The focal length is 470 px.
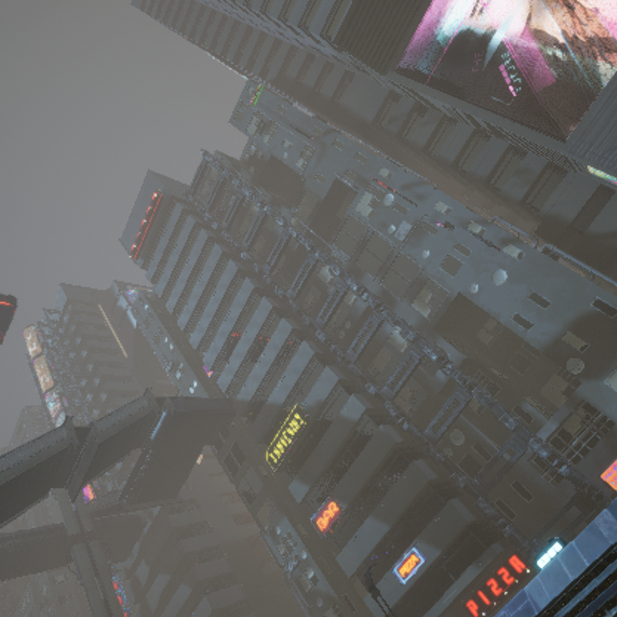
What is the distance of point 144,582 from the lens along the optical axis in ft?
157

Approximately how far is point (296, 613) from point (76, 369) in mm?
44065

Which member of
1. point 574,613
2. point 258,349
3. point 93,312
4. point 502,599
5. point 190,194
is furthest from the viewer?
point 93,312

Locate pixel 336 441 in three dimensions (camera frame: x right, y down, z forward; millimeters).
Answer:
(1919, 9046, 31132)

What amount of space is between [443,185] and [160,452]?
38743 mm

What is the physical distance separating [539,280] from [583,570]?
17456 millimetres

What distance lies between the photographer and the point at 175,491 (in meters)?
42.6

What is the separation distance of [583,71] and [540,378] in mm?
31777

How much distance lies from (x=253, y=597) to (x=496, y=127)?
44097 mm

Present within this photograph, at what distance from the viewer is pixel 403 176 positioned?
3457 centimetres

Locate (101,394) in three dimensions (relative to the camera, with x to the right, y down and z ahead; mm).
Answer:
(-26302, 11178, 60611)

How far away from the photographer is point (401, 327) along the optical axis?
3057 centimetres

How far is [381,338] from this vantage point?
3363 cm

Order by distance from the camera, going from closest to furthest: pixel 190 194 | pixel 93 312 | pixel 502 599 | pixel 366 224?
pixel 502 599
pixel 366 224
pixel 190 194
pixel 93 312

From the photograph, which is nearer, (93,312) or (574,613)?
(574,613)

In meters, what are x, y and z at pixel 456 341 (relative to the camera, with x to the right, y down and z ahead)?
(10.26, 2.36, 32.28)

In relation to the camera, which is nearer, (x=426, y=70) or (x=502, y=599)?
(x=502, y=599)

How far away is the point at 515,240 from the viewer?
28.1 metres

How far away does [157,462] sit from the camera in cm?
3889

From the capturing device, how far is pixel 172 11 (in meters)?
66.8

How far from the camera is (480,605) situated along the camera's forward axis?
1007 inches

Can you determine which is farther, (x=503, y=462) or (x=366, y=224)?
(x=366, y=224)

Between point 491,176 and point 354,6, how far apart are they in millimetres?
15096
